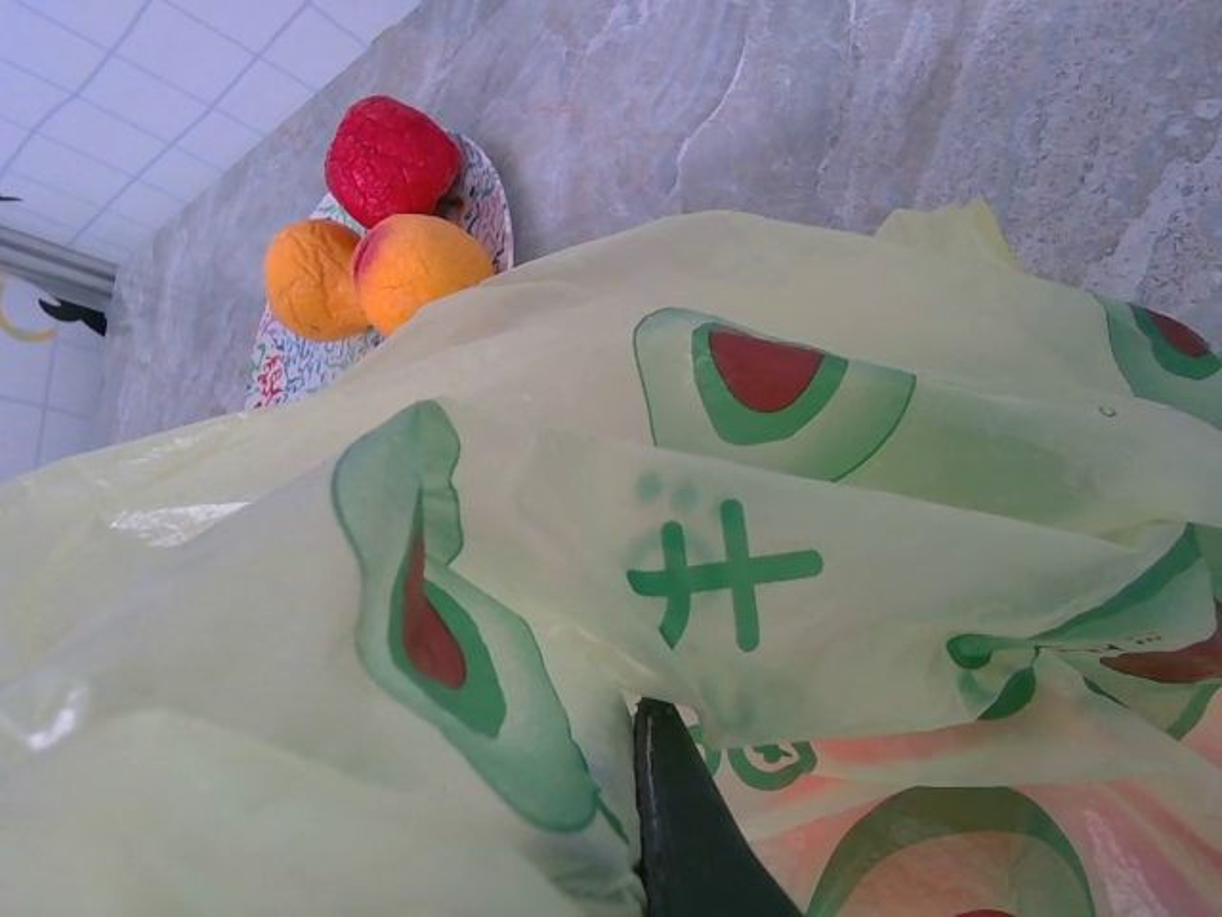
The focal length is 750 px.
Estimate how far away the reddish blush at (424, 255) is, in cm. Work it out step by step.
True size ≈ 5.6 cm
Endpoints: (358, 293), (465, 232)
Size in pixels = √((465 - 358)² + (293 - 232)²) = 123 px
Distance from the camera = focal length · true size / size in pixels = 750 · 5.6 / 123 = 34.1 cm
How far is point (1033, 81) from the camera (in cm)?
22.8
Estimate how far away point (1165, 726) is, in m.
0.160
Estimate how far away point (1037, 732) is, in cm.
16.1
